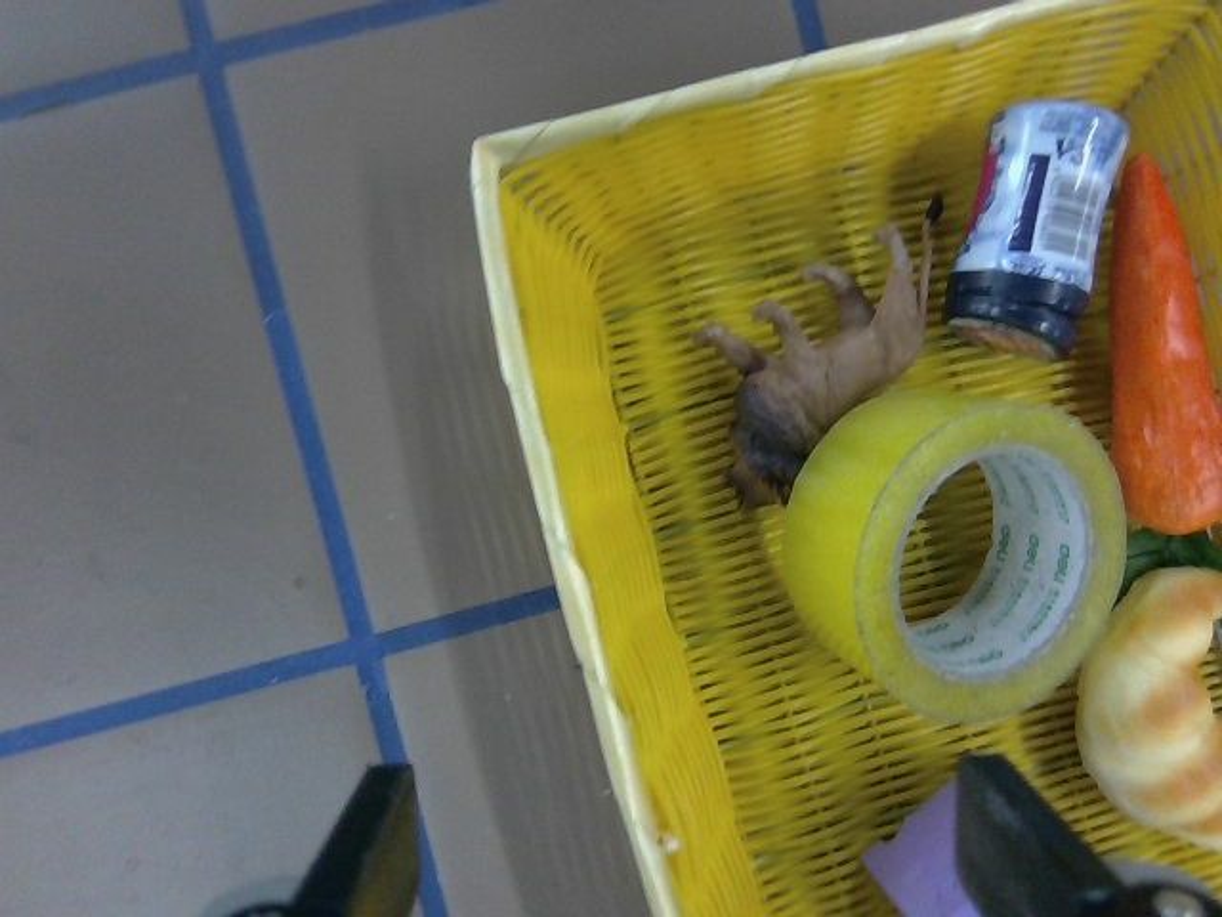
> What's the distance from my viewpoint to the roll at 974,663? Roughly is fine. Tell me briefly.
The range from the camera to the roll at 974,663 is 31 centimetres.
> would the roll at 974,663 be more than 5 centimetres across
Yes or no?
Yes
